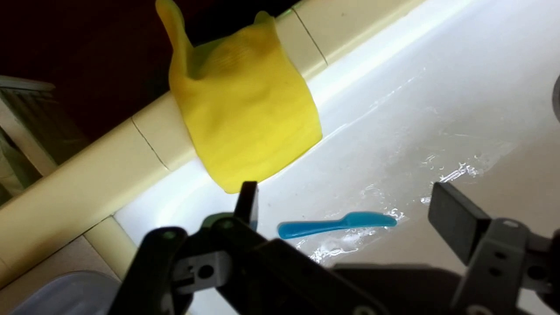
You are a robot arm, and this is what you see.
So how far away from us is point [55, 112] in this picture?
The depth is 43.0 centimeters.
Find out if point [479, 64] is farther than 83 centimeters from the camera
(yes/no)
no
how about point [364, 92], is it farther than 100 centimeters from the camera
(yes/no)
no
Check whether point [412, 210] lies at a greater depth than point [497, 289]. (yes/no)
yes
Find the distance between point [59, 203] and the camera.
25.9 centimeters.
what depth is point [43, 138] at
Somewhere near 37.6 centimeters.
